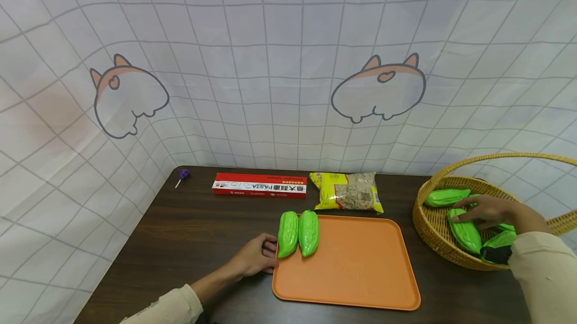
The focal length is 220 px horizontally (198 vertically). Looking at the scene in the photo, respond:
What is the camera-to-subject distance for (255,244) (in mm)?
491

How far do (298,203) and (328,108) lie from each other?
0.30 metres

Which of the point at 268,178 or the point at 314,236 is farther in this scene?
the point at 268,178

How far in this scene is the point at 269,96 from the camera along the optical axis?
0.53 meters

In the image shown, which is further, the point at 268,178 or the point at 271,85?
the point at 268,178

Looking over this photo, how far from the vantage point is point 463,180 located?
0.62 metres

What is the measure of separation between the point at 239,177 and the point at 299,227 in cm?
25.8

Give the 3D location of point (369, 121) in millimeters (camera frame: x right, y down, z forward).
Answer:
(202, -114, 564)

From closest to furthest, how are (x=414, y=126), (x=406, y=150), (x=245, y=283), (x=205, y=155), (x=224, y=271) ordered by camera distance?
(x=224, y=271) < (x=245, y=283) < (x=414, y=126) < (x=406, y=150) < (x=205, y=155)

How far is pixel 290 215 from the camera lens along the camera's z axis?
22.27 inches

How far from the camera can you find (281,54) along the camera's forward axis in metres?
0.45

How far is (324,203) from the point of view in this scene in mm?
606

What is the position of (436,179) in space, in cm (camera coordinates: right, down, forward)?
(31.2, 4.0, 47.6)

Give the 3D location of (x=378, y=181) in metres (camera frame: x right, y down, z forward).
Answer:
(0.295, 0.072, 0.742)

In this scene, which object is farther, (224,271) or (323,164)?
(323,164)

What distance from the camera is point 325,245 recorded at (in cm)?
54.4

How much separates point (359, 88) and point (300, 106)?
0.457 feet

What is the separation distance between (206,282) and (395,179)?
62.7 centimetres

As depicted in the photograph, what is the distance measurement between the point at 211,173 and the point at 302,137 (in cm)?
35.6

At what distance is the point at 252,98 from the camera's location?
0.53 meters

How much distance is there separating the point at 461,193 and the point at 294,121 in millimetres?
494

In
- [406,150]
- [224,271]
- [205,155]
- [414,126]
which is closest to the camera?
[224,271]

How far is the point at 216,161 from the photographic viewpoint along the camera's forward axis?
0.77m
